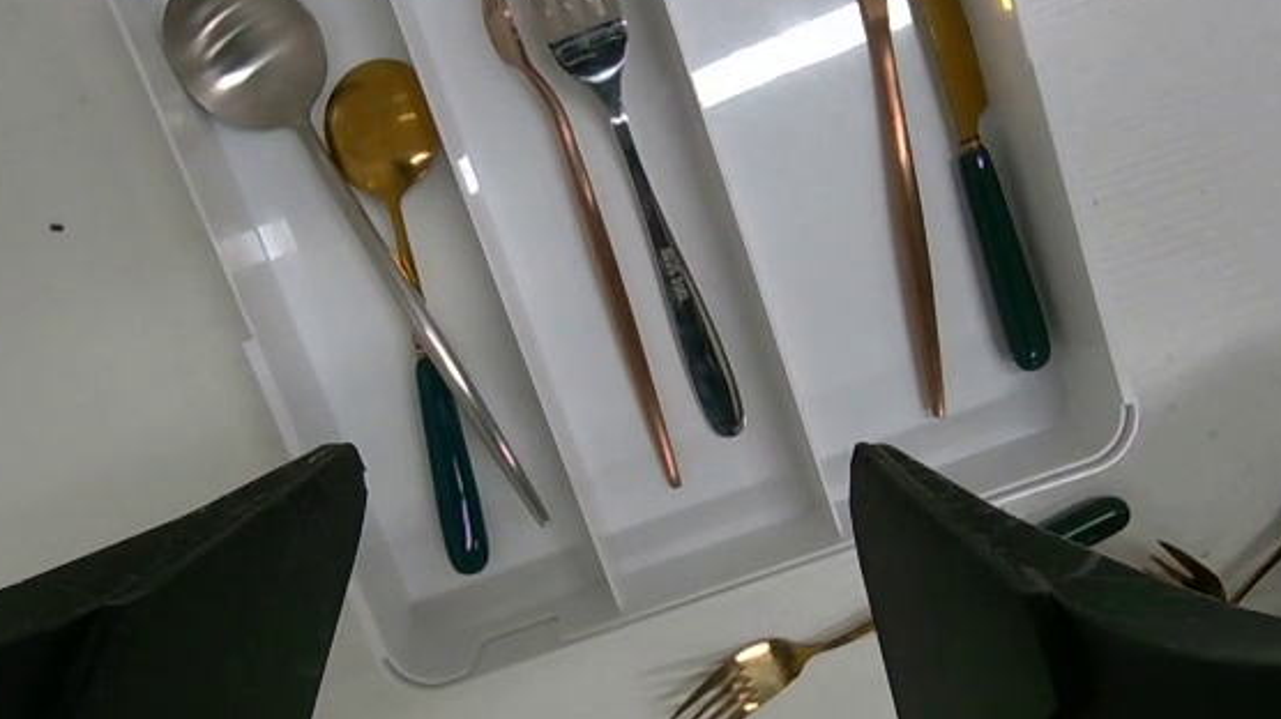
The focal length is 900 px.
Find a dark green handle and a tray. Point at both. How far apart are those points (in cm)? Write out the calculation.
Dark green handle: pixel (1005, 261), depth ≈ 31.4 cm
Tray: pixel (749, 70), depth ≈ 31.1 cm
Difference in the image plane ≈ 11.1 cm
Depth difference = 31.4 − 31.1 = 0.3 cm
Straight-line distance = √(difference in the image plane² + depth difference²) = √(11.1² + 0.3²) = 11.1 cm
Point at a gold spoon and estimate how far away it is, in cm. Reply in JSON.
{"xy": [381, 123], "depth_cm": 30.1}
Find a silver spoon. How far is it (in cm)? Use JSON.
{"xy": [243, 42], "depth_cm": 28.5}
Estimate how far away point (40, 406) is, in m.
0.328
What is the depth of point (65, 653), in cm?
7.5
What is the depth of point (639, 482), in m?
0.335
